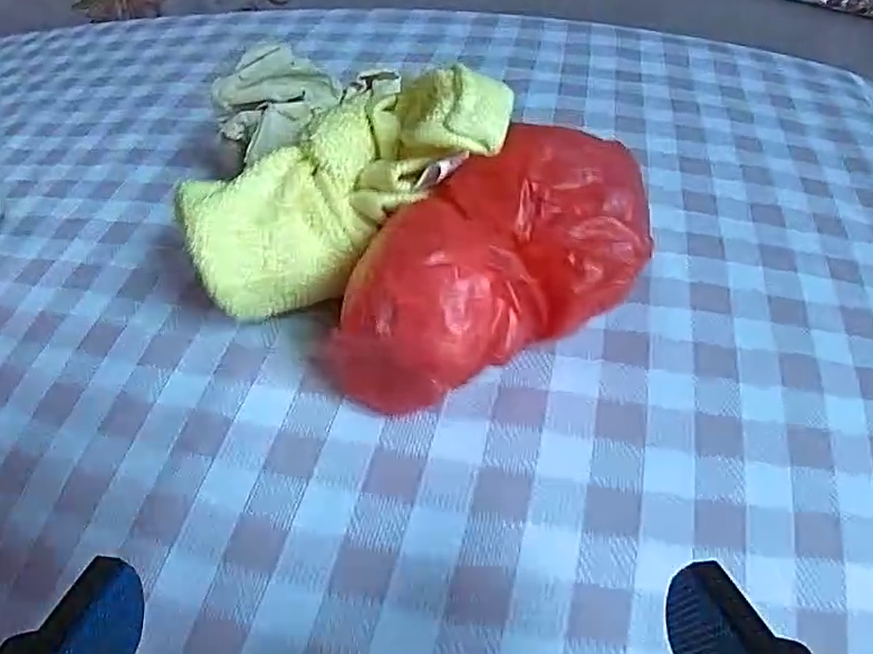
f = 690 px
The yellow cloth seen at (x=274, y=239) doesn't move. Which way, right or left, does the red plastic bag seen at (x=535, y=239) need to travel in the image to reach it? Answer: Left
Is the red plastic bag seen at (x=535, y=239) narrow enough for gripper fingers that max out at 0.061 meters? Reply YES or NO. Answer: YES
